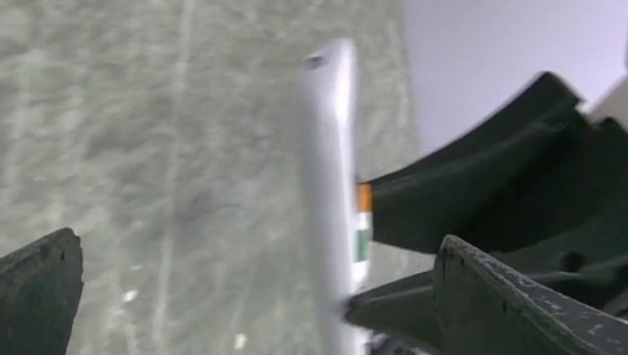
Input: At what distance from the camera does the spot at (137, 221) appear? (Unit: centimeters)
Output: The spot at (137, 221) sits about 32.6 centimeters away.
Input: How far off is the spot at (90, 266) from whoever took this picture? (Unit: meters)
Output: I'd estimate 0.296 meters.
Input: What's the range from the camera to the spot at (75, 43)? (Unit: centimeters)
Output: I'd say 29.9 centimeters.
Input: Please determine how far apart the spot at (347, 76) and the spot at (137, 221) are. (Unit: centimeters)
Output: Around 18.8 centimeters, point to point.
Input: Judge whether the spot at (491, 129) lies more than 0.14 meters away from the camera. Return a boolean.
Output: True
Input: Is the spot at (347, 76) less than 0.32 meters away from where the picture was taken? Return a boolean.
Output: True
